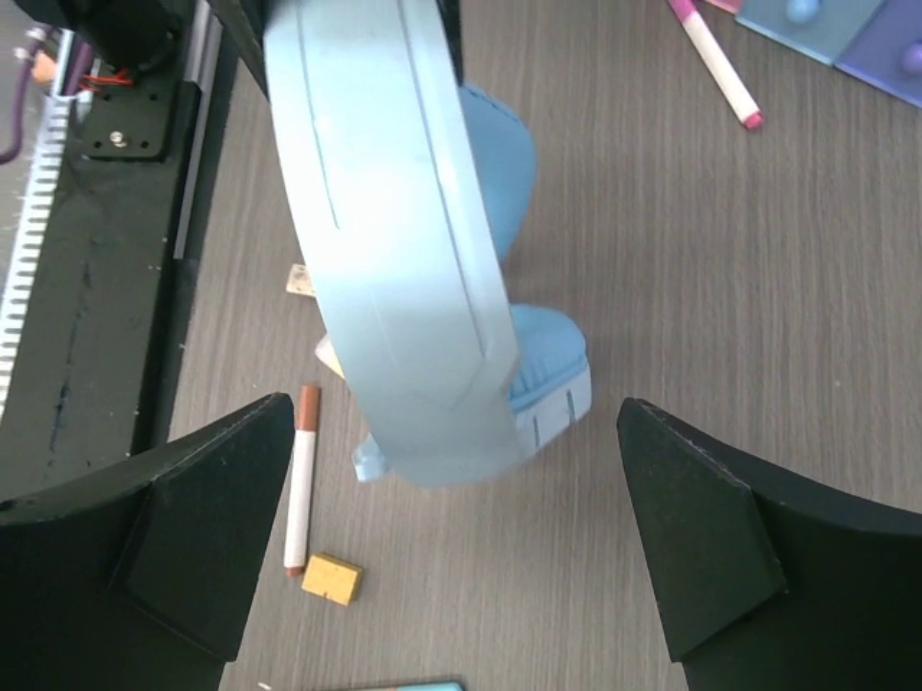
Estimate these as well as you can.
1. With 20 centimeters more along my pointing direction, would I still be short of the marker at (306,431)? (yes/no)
No.
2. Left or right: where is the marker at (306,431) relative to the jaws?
left
